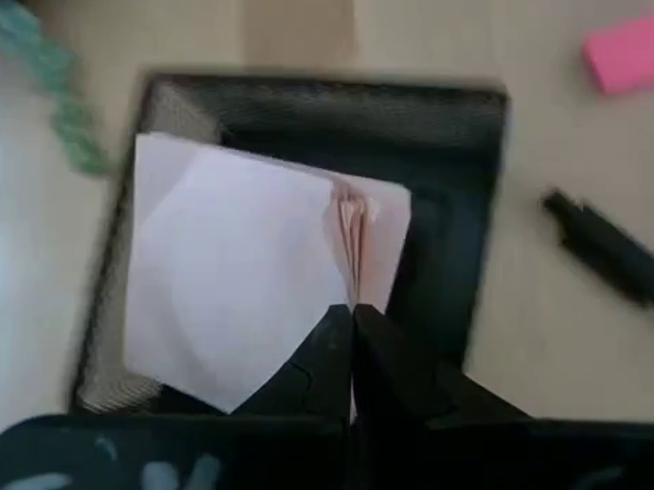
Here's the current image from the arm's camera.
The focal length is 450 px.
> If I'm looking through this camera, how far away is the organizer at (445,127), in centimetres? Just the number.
12.1
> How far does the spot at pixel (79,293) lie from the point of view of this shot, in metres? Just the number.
0.190
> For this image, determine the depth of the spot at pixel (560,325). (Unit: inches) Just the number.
5.4
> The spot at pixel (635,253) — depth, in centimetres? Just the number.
12.6
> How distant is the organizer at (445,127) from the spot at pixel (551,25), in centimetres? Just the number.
6.3
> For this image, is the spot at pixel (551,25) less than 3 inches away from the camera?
no
